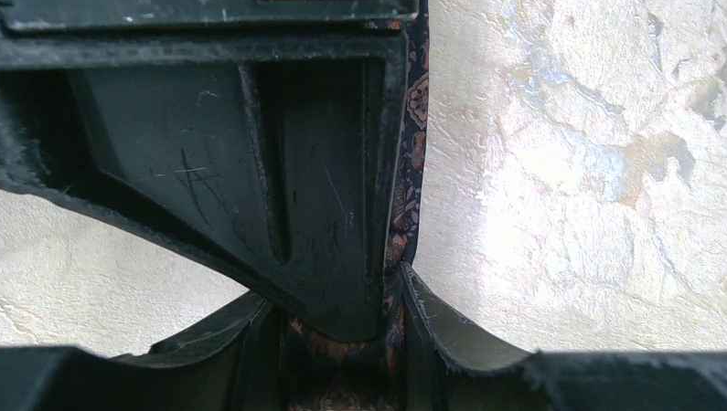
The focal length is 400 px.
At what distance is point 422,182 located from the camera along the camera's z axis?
0.518 ft

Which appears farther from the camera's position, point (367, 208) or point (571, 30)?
point (571, 30)

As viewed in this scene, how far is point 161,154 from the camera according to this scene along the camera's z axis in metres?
0.071

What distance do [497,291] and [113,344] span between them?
0.149 m

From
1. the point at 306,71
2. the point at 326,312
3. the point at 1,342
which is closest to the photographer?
the point at 306,71

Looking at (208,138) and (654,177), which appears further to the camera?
(654,177)

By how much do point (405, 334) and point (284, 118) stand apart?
0.067 metres

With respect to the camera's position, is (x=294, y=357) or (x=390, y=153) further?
(x=294, y=357)

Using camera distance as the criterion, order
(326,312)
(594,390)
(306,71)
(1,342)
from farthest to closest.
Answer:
(1,342)
(326,312)
(306,71)
(594,390)

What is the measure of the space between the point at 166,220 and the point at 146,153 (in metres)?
0.014

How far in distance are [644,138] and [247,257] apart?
0.543 ft

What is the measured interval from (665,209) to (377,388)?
13.7cm

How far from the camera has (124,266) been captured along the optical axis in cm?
15.3

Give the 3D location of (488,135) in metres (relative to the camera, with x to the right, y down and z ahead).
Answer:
(0.051, -0.029, 0.161)

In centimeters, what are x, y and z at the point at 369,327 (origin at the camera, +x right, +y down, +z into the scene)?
(0.2, 3.1, 10.0)

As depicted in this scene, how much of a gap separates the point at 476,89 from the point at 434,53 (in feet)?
0.076

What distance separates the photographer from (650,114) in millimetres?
162

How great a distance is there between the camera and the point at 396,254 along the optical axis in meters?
0.143

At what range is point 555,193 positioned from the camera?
15.8 centimetres

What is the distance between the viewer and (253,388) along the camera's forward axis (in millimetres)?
77

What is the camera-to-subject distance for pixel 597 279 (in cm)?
15.5

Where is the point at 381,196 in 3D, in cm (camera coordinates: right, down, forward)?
(0.3, -0.2, 7.5)

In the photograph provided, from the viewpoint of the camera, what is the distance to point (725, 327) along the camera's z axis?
0.154 m
